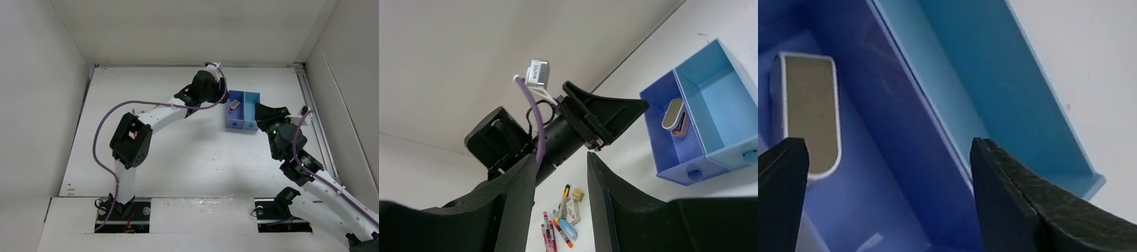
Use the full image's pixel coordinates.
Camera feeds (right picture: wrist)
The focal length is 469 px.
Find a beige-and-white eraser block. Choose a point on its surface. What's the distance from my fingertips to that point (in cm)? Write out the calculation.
Where the fingertips would meet: at (887, 147), depth ≈ 14.9 cm
Beige-and-white eraser block: at (811, 114), depth ≈ 21.7 cm
Forward = object depth − fingertip depth = 21.7 − 14.9 = 6.8 cm
Right of the fingertips ≈ -3.8 cm
Down from the fingertips ≈ -0.8 cm
Distance = √(forward² + right² + down²) = √(6.8² + (-3.8)² + (-0.8)²) = 7.8 cm
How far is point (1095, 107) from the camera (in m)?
0.375
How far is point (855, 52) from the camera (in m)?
0.236
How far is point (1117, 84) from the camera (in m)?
0.392
